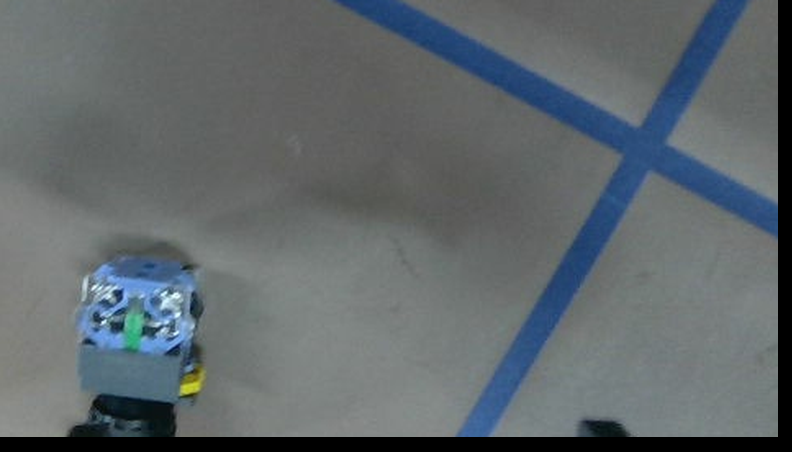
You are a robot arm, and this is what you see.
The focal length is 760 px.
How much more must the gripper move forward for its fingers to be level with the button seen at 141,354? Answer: 6.7 centimetres
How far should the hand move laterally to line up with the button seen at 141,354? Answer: 5.7 centimetres left
